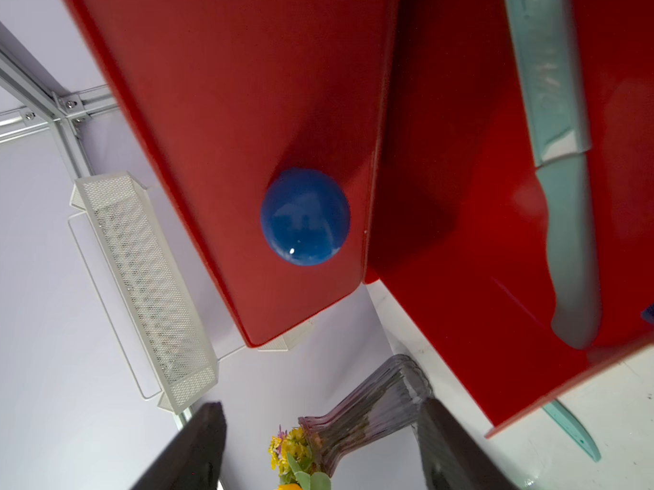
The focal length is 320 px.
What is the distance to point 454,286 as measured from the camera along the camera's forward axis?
7.55 inches

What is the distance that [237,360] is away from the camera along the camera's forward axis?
1.992 feet

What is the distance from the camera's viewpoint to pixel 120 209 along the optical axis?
0.458m

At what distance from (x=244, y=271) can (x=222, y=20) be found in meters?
0.087

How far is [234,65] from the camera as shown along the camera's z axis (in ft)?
0.261

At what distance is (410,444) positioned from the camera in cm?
71.9

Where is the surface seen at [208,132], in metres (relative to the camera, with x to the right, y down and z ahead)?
(-0.034, -0.030, 0.089)

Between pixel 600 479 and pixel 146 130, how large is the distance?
41.9cm

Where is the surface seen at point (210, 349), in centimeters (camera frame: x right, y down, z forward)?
(-20.2, 16.8, 55.1)

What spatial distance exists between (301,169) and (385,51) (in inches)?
1.71

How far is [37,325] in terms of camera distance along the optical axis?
517 mm

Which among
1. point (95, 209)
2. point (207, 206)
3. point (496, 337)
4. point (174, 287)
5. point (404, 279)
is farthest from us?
point (174, 287)

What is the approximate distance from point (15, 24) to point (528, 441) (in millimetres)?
744

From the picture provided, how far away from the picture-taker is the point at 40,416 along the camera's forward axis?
1.695 ft

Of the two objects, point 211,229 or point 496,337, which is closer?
point 211,229

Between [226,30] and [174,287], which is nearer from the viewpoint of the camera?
[226,30]

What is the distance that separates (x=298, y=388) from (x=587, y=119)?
0.625 metres

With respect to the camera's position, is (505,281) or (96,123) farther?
(96,123)

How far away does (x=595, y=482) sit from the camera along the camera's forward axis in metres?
0.301

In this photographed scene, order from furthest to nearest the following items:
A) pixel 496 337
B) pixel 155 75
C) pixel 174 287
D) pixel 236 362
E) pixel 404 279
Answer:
pixel 236 362
pixel 174 287
pixel 404 279
pixel 496 337
pixel 155 75

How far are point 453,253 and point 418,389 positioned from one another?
0.423 m

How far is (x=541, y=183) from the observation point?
0.437 ft

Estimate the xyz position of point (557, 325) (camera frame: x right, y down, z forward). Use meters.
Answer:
(0.113, 0.037, 0.163)
